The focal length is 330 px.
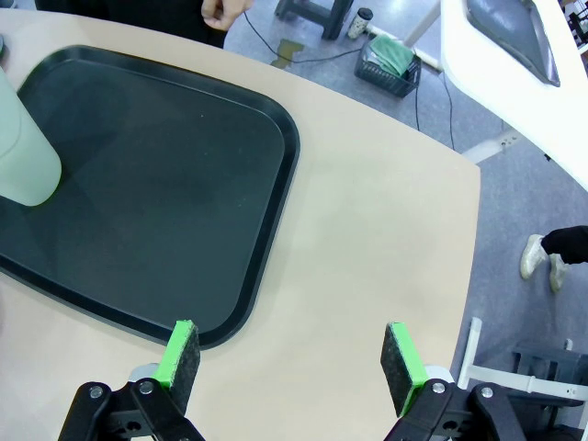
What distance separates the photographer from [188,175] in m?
0.310

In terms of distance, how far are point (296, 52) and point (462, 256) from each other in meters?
1.331

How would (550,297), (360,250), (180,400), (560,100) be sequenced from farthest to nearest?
1. (550,297)
2. (560,100)
3. (360,250)
4. (180,400)

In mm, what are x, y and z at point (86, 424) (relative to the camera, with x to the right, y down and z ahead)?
(-60, 56, 69)

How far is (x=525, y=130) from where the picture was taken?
0.473 metres

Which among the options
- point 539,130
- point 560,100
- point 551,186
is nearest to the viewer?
point 539,130

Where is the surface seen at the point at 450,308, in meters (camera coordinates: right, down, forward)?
(0.188, 0.095, 0.362)

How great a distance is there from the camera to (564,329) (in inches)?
59.60

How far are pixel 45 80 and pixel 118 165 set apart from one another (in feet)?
0.549

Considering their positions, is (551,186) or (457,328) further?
(551,186)

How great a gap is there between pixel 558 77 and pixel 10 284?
997mm

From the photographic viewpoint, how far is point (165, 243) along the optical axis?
294mm

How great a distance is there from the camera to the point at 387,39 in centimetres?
140.6

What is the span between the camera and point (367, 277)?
341 mm

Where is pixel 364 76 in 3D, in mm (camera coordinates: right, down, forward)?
(328, -720, 1431)

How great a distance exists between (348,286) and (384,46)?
1.466 metres

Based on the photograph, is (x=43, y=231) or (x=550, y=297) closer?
(x=43, y=231)

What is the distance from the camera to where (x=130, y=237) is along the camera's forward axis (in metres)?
0.286

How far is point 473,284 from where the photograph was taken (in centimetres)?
137.5

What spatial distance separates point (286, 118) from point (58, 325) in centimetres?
31.6

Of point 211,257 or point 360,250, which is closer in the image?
point 211,257

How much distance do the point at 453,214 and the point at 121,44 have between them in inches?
18.27

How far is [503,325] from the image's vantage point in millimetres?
1390
